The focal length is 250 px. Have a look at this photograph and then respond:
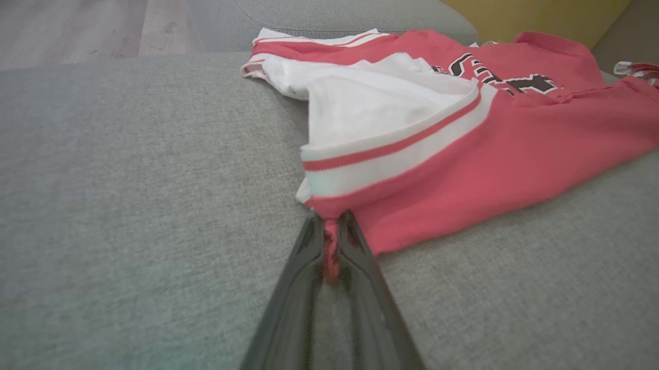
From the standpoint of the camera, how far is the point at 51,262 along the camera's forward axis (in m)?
0.076

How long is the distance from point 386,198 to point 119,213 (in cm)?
10.1

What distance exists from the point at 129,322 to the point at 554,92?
30.8 centimetres

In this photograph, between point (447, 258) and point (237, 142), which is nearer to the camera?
point (447, 258)

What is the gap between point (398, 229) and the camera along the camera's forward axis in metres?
0.098

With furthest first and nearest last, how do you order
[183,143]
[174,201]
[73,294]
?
[183,143] → [174,201] → [73,294]

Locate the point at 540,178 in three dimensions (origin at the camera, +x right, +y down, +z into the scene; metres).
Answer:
(0.107, -0.009, 0.124)

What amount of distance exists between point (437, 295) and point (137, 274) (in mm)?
100

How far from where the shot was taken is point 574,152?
141mm

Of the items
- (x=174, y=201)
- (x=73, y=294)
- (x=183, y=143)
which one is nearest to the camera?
(x=73, y=294)

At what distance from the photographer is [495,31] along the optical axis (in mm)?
571

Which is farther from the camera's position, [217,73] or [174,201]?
[217,73]

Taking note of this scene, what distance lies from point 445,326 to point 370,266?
0.116 ft

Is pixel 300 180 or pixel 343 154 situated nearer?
pixel 343 154

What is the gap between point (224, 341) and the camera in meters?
0.070

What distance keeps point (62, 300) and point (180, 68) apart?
161mm

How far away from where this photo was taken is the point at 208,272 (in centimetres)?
8.1

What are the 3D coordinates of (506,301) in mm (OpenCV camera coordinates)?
(65, 39, 90)

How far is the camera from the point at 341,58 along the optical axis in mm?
195

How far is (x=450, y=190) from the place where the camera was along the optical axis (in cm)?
11.1

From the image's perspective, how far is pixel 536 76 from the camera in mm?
225

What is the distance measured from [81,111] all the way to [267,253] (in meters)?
0.132

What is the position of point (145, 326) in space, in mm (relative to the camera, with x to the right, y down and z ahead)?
(-52, 37, 69)
